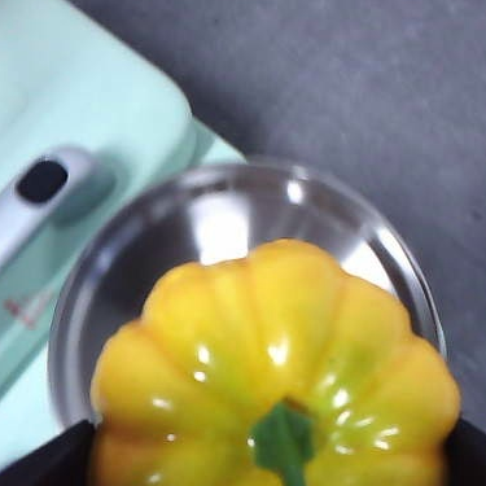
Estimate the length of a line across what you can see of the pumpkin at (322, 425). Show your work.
Real size ≈ 6.4 cm
Edge pixels: (100, 425), (454, 425)
Apparent size = 454 - 100 = 354 px
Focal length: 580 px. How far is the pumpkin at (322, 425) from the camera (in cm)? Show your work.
Depth = focal length * real size / apparent size = 580 * 6.4 / 354 = 10.5 cm
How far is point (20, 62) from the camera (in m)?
0.296
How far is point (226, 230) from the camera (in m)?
0.249
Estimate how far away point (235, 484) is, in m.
0.098
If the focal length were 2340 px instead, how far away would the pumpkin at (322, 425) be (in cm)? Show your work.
Depth = focal length * real size / apparent size = 2340 * 6.4 / 354 = 42.3 cm
